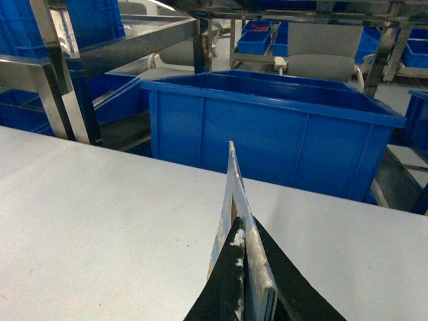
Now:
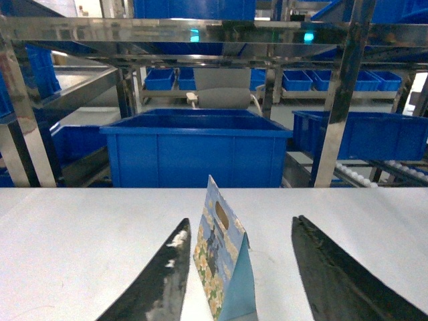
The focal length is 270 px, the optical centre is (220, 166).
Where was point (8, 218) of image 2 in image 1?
[27, 170]
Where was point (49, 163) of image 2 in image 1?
[81, 115]
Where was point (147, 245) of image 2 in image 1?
[147, 245]
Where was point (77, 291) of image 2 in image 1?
[37, 288]
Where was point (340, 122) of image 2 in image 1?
out of view
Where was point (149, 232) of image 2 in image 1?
[157, 226]
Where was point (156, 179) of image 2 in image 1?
[198, 154]
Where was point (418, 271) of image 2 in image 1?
out of view
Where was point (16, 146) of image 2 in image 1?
[51, 91]
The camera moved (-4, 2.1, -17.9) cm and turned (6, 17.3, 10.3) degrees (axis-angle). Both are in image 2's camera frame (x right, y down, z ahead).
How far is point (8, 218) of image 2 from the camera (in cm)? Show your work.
Same point in image 1: (27, 170)
Lens distortion: small
Corrected for the turn = (27, 170) rotated by (-6, -17.3, -10.3) degrees = (-133, 261)
Parallax in x = -133 - 8 = -141 px
Pixels from centre = -133 - 220 = -353 px
Depth = (focal length · move right - pixels from centre · move ahead) / parallax = (270 · (-4) - (-353) · (-17.9)) / (-141) = (-1080 - 6318.7) / (-141) = -7398.7 / (-141) = 52.5 cm
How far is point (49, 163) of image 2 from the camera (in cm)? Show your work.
Same point in image 1: (81, 115)
Lens distortion: small
Corrected for the turn = (81, 115) rotated by (-6, -17.3, -10.3) degrees = (-49, 175)
Parallax in x = -49 - 49 = -98 px
Pixels from centre = -49 - 220 = -269 px
Depth = (focal length · move right - pixels from centre · move ahead) / parallax = (270 · (-4) - (-269) · (-17.9)) / (-98) = (-1080 - 4815.1) / (-98) = -5895.1 / (-98) = 60.2 cm
